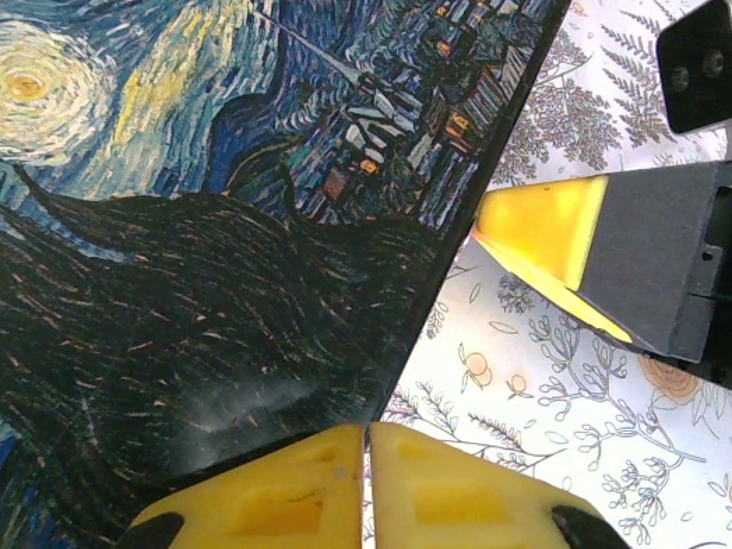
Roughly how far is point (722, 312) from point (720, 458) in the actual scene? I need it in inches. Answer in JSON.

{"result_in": 4.8}

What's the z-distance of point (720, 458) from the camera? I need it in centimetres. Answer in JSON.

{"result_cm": 25.1}

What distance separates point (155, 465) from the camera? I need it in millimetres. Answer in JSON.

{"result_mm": 85}

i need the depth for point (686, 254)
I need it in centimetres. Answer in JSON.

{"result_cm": 15.9}

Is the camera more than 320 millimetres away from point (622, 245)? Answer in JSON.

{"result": false}

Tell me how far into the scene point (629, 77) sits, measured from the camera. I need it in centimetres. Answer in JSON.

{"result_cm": 32.9}

